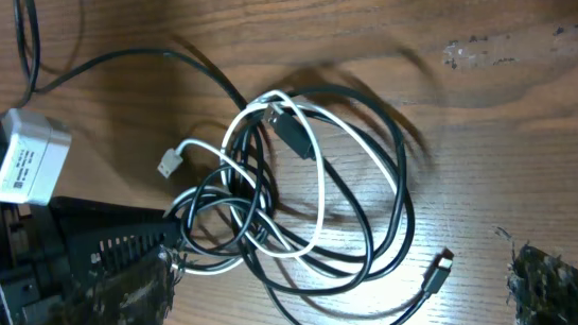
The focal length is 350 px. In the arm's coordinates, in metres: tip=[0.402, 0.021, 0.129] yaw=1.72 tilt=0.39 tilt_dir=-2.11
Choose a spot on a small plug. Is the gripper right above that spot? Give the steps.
Small plug: at (440, 269)
Where the gripper would land: (394, 181)
Gap right in the picture ≈ 0.032 m
Gap up in the picture ≈ -0.058 m
Picture right, in the arm's axes = (cos(yaw), sin(yaw)) = (cos(1.72), sin(1.72)) = (-0.149, 0.989)
Picture up, in the arm's axes = (-sin(yaw), cos(yaw)) = (-0.989, -0.149)
Move = gap right × picture right + gap up × picture up = 0.032 × (-0.149, 0.989) + (-0.058) × (-0.989, -0.149) = (0.053, 0.040) m
Target = tip + move = (0.402, 0.021) + (0.053, 0.040) = (0.455, 0.061) m
Distance to move = √(0.053² + 0.040²) = 0.066 m
Lined up (within 0.02 m)? 0.066 ≥ 0.02, so no
